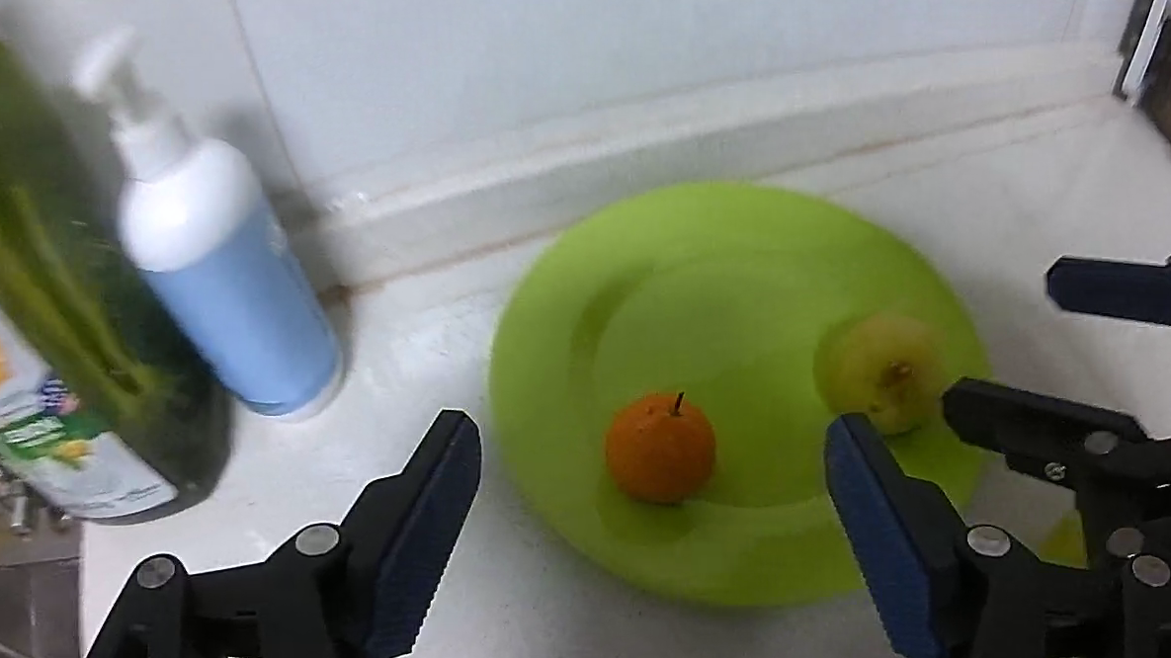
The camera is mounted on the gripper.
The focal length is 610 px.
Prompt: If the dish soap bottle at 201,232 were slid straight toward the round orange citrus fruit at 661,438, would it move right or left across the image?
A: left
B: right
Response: B

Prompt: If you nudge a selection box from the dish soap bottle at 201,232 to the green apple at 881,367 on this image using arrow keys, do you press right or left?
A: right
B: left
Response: A

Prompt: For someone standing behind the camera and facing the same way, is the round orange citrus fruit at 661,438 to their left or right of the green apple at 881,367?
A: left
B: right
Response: A

